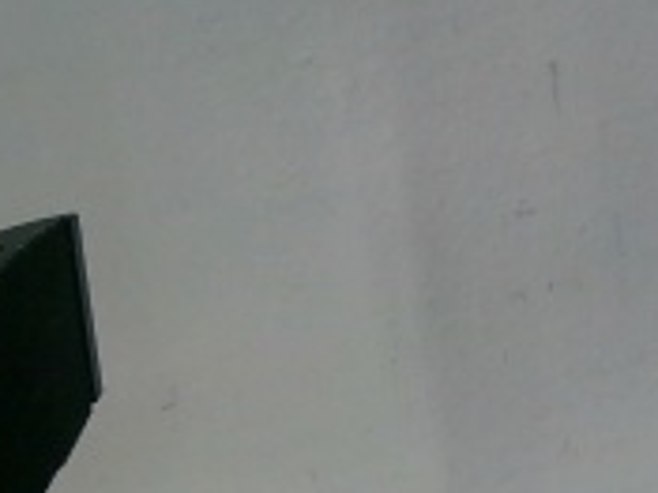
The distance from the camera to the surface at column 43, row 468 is 94 millimeters.
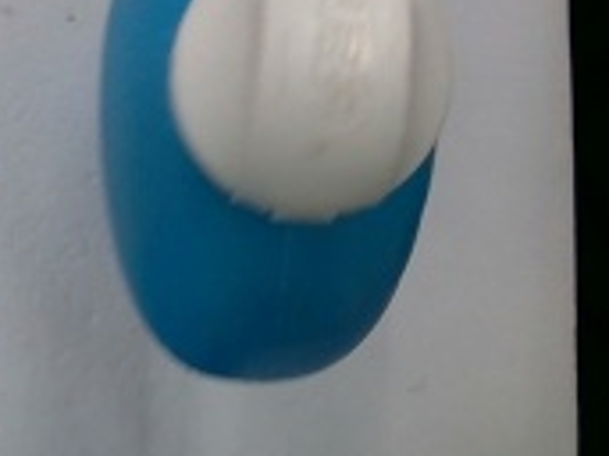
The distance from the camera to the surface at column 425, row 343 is 299 millimeters.
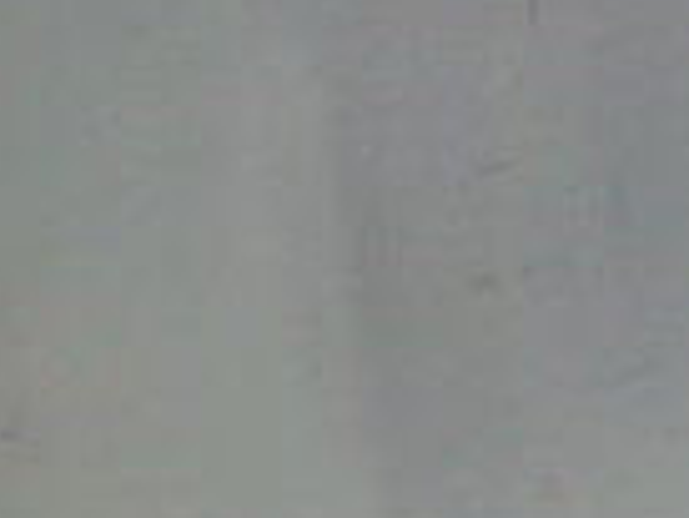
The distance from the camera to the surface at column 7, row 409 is 260 millimeters.
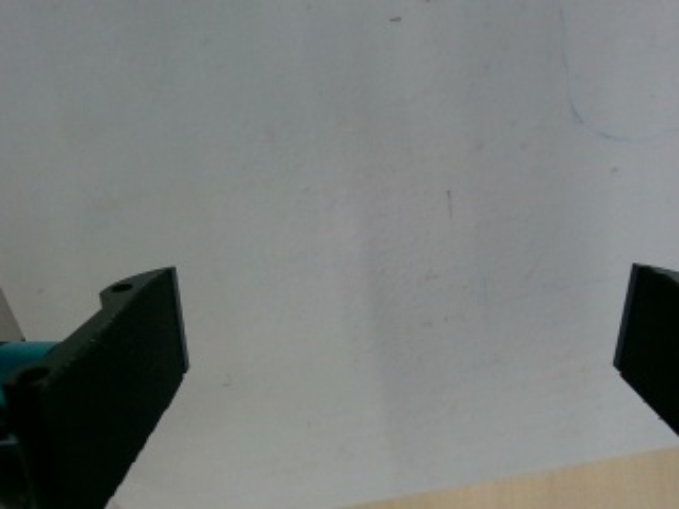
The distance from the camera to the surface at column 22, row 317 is 248 millimeters.
